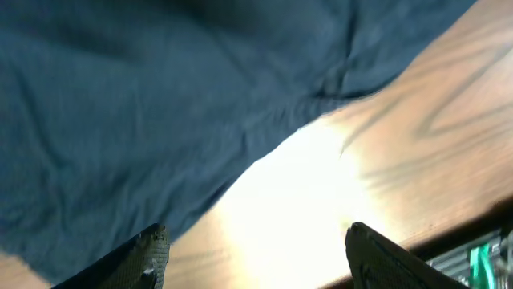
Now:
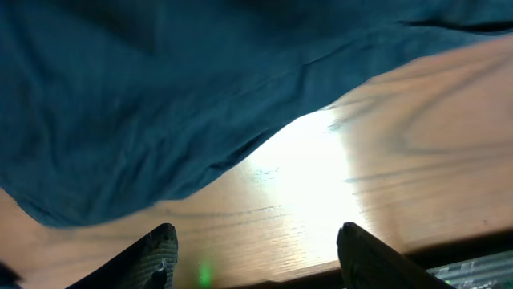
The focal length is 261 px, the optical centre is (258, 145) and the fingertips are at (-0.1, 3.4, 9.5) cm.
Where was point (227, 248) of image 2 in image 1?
[215, 285]
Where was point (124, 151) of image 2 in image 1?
[119, 212]
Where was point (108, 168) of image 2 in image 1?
[107, 227]
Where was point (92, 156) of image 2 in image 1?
[93, 219]
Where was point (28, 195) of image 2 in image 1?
[40, 260]
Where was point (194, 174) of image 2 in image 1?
[177, 220]
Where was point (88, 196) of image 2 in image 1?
[91, 253]
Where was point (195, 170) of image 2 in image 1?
[177, 217]
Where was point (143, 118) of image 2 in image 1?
[132, 184]
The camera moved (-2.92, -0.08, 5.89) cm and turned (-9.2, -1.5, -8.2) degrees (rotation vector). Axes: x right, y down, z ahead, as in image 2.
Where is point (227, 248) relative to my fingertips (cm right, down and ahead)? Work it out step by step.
Match in image 1: (215, 285)
Lens distortion: small
With the camera's turn undone = (215, 285) rotated by (9.2, 1.5, 8.2) degrees = (209, 228)
Shift in y = 228 − 248 = -20 px
Pixels from centre = 228 − 145 = 83 px
Depth = (focal length × move down − pixels from centre × move ahead) / shift = (261 × (-0.08) − 83 × 5.89) / (-20) = (-20.88 − 488.87) / (-20) = -509.75 / (-20) = 25.5 cm
Right of the camera = (x − centre x) × depth / focal length = (227 − 258) × 25.5 / 261 = -3.0 cm
Down from the camera = (y − centre y) × depth / focal length = (248 − 145) × 25.5 / 261 = 10.1 cm
Offset = (right, down, depth) − fingertips = (-3.0, 10.1, 25.5) − (-0.1, 3.4, 9.5) = (-2.9, 6.7, 16.0) cm
If I closed now, would that point be between the fingertips? no
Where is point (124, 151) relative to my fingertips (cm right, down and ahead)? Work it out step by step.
Match in image 1: (119, 212)
Lens distortion: small
With the camera's turn undone = (119, 212) rotated by (9.2, 1.5, 8.2) degrees = (126, 149)
Shift in x = 126 − 124 = 2 px, too small to triangulate
Estimated depth ≈ 18.7 cm
Right of the camera = (x − centre x) × depth / focal length = (124 − 258) × 18.7 / 261 = -9.6 cm
Down from the camera = (y − centre y) × depth / focal length = (151 − 145) × 18.7 / 261 = 0.4 cm
Offset = (right, down, depth) − fingertips = (-9.6, 0.4, 18.7) − (-0.1, 3.4, 9.5) = (-9.5, -3.0, 9.2) cm
If I closed now, would that point be between the fingertips? no
